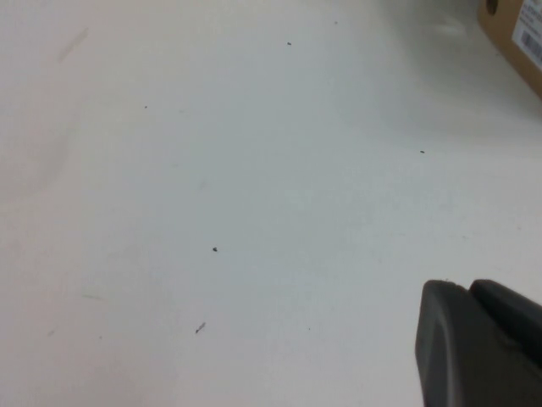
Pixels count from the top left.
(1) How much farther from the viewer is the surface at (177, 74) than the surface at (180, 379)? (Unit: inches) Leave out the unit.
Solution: 7.8
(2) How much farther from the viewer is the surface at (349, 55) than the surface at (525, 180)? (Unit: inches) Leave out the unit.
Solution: 4.8
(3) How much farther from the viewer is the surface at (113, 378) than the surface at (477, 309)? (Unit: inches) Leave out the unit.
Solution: 5.4
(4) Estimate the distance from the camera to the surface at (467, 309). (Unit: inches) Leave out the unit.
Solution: 3.8
